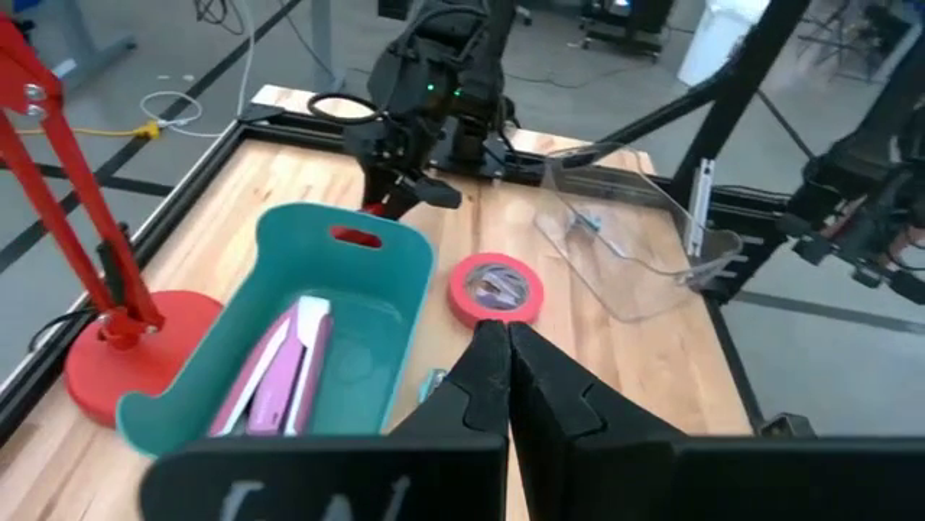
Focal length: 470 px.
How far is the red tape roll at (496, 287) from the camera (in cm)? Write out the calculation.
Actual size ≈ 12.4 cm
Opposite edges: (448, 292), (543, 285)
Size in pixels = √((543 − 448)² + (292 − 285)²) = 95 px
Distance from the camera = focal length × actual size ÷ size in pixels = 470 × 12.4 ÷ 95 = 61.3 cm
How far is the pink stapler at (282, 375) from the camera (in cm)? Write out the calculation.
Actual size ≈ 7.2 cm
Opposite edges: (249, 357), (314, 392)
Size in pixels = √((314 − 249)² + (392 − 357)²) = 74 px
Distance from the camera = focal length × actual size ÷ size in pixels = 470 × 7.2 ÷ 74 = 45.7 cm
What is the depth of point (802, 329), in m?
1.907
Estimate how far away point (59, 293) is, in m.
1.475
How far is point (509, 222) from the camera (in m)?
0.716
